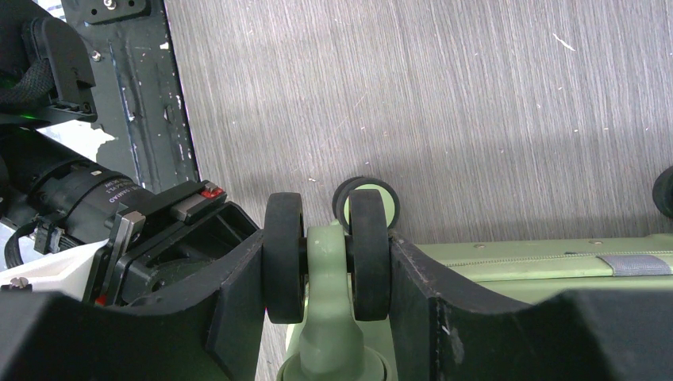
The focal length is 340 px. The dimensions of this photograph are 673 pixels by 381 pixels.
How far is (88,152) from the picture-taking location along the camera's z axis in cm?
35.9

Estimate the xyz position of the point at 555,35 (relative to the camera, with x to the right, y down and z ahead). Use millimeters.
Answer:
(210, -150, 320)

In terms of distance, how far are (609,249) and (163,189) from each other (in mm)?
427

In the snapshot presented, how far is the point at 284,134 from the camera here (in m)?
0.347

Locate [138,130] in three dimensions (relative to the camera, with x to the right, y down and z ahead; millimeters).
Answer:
(-202, -67, 355)

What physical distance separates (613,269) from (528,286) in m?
0.057

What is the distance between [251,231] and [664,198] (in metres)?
0.374

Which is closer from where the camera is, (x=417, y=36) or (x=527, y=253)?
(x=527, y=253)

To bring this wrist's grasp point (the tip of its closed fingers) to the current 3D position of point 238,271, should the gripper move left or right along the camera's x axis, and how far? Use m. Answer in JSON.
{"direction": "left", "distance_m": 0.023}

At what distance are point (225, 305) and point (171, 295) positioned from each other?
17 millimetres

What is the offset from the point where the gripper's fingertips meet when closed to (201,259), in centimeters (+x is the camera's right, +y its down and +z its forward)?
(-6.9, 1.8, 4.1)

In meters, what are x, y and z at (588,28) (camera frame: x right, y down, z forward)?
(0.240, -0.155, 0.317)

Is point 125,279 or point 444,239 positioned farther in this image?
point 444,239

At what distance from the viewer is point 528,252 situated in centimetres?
30.1

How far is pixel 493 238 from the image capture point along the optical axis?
0.340m

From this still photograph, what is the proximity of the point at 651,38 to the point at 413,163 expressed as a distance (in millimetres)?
244

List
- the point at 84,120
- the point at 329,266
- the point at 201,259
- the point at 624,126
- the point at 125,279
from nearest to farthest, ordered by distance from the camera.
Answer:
the point at 329,266 → the point at 125,279 → the point at 201,259 → the point at 84,120 → the point at 624,126

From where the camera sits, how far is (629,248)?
296mm

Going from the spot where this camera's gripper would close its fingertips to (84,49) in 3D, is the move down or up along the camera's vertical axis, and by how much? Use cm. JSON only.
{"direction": "up", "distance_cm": 11.1}

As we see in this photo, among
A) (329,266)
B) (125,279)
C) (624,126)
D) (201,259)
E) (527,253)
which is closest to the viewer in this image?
(329,266)

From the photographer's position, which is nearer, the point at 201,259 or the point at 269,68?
the point at 201,259

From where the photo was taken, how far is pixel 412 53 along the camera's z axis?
331mm

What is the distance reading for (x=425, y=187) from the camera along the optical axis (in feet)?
1.118

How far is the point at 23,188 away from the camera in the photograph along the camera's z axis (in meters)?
0.186

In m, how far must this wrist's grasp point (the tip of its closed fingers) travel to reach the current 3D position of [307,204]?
0.203

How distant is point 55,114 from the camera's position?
20.4 cm

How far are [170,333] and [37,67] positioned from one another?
0.219 metres
